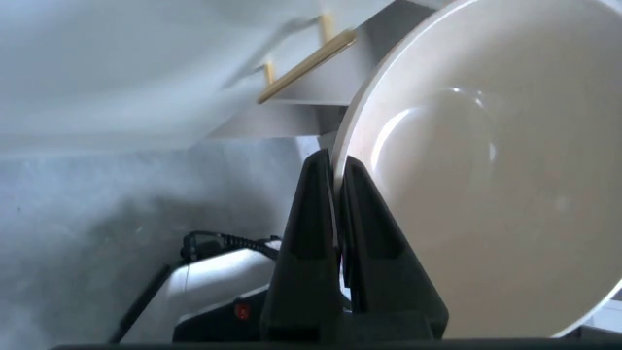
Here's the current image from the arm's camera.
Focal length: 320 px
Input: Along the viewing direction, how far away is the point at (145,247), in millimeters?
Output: About 734 mm
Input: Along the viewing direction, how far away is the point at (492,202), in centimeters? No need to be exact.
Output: About 19 cm
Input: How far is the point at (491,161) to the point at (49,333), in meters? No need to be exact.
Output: About 0.83 m
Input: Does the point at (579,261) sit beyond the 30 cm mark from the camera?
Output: No
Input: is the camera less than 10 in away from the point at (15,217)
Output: No
